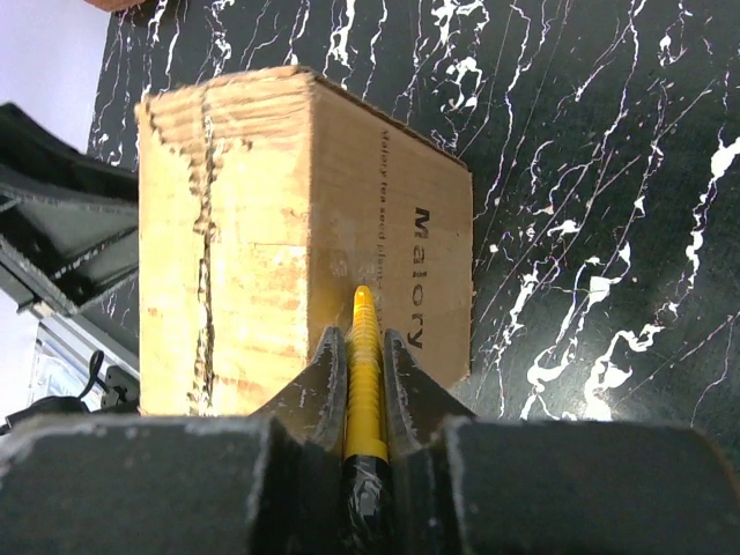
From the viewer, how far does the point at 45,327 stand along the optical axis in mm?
706

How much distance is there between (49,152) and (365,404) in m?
0.26

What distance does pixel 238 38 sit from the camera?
48.4 cm

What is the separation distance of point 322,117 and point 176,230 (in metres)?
0.09

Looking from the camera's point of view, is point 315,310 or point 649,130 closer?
point 315,310

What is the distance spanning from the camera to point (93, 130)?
63.0 centimetres

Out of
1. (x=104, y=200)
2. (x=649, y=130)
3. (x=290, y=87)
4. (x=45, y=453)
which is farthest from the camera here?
(x=649, y=130)

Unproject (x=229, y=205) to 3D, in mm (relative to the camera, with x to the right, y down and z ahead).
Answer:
(-61, -32, 189)

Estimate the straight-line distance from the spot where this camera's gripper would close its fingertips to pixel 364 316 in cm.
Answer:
1.1

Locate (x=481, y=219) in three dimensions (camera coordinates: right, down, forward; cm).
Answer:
(8.4, -5.0, 35.7)

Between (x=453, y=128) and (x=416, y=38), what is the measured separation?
0.287 ft

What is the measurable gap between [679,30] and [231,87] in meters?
0.29

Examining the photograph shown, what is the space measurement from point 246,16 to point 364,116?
0.38 meters

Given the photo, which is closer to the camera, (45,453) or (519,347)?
(45,453)

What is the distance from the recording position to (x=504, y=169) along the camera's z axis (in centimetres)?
34.7

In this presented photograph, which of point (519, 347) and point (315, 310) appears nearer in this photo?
point (315, 310)

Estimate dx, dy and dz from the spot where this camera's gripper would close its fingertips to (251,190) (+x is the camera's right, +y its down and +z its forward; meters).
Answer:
(-0.048, -0.056, 0.032)

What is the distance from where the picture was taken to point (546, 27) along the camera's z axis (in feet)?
1.08

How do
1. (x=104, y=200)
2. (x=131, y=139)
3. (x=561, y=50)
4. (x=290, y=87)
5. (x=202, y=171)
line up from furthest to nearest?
(x=131, y=139)
(x=561, y=50)
(x=104, y=200)
(x=202, y=171)
(x=290, y=87)

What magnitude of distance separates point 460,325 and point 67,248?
25.5cm

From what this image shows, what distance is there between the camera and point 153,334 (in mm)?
218

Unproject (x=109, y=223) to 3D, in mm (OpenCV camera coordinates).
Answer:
(-142, -31, 240)

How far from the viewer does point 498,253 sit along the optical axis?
351 millimetres

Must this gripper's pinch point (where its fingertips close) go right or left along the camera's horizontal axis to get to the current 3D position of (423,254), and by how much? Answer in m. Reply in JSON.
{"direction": "right", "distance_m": 0.031}

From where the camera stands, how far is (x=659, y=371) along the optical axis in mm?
299

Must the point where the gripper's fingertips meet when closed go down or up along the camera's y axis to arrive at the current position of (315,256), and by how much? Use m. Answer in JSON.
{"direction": "up", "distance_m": 0.029}

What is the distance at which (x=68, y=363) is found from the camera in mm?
673
